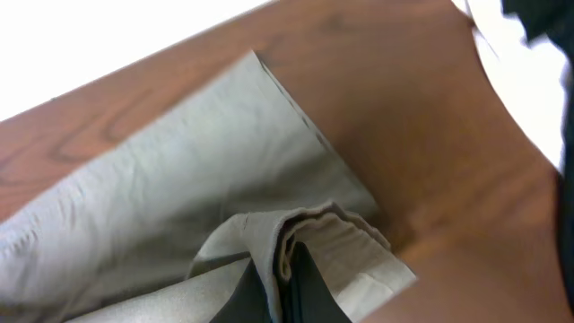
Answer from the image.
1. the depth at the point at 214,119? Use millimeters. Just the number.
356
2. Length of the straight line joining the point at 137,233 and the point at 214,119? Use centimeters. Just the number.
16.0
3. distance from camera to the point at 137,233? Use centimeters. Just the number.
33.5
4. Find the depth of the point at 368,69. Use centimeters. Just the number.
31.9
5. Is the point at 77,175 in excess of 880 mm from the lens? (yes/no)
no
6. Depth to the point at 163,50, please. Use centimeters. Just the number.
42.0
